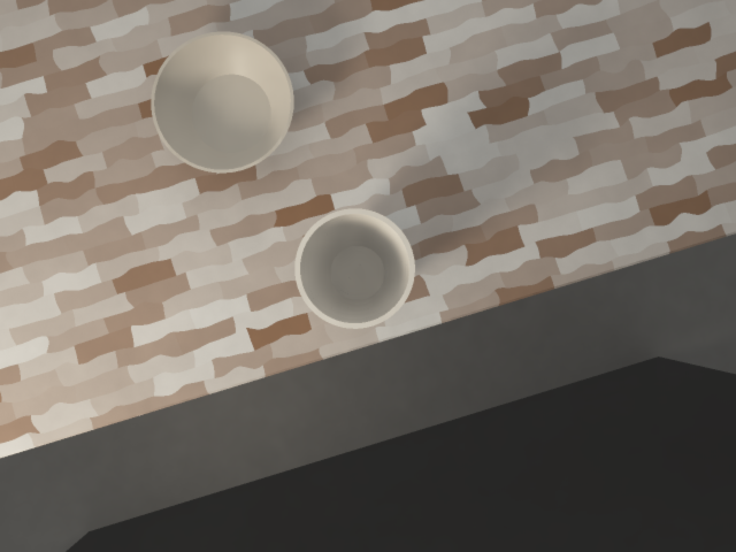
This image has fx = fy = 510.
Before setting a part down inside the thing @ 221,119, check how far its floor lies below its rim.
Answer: 3 cm
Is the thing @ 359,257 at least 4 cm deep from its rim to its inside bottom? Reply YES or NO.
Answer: YES
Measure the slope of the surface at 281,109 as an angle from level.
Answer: 50°
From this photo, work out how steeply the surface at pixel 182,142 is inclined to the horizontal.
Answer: 51°
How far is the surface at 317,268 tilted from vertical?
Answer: 12°
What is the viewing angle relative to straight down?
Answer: 2°
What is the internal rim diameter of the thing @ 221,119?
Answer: 11 cm
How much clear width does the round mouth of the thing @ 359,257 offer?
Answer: 7 cm
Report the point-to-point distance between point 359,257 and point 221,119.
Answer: 17 cm
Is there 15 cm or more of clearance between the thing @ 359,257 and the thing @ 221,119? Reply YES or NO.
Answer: NO
